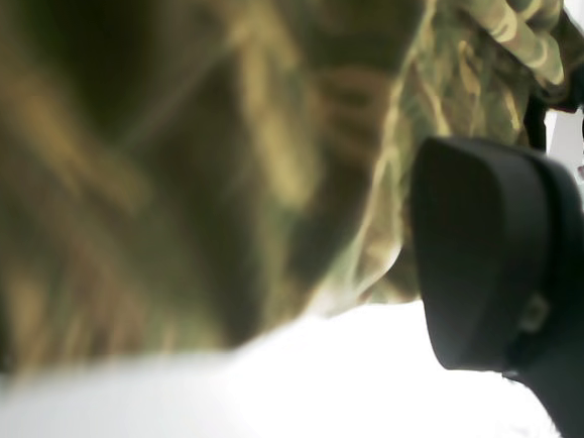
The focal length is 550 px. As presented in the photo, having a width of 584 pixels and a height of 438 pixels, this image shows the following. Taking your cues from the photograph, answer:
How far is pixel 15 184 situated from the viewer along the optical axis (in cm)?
9.4

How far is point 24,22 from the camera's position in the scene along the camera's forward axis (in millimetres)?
95

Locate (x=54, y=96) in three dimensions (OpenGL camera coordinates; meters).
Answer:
(-0.045, 0.023, -0.101)

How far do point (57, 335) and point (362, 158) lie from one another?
104 mm

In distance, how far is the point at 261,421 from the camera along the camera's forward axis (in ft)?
0.69

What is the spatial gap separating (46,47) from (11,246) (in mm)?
38

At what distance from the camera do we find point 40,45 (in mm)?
98

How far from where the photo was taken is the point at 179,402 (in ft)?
0.54

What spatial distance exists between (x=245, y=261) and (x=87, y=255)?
0.04m

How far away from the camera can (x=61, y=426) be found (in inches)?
5.00

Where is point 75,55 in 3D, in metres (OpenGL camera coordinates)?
(-0.042, 0.032, -0.102)

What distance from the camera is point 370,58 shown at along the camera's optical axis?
0.18 meters

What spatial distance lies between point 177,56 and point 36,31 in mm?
28

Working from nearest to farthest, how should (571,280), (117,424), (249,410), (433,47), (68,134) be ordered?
(571,280)
(68,134)
(117,424)
(249,410)
(433,47)

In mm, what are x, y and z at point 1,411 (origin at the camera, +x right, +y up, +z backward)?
(-61, -40, -112)

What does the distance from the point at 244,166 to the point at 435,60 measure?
208 millimetres

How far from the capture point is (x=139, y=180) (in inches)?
4.60

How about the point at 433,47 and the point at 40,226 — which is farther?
the point at 433,47

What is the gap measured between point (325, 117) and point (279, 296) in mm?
60

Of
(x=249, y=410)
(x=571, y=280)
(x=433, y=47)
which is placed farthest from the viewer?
(x=433, y=47)

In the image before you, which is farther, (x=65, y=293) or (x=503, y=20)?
(x=503, y=20)

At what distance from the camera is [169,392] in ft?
0.53

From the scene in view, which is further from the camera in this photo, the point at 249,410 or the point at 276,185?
the point at 249,410
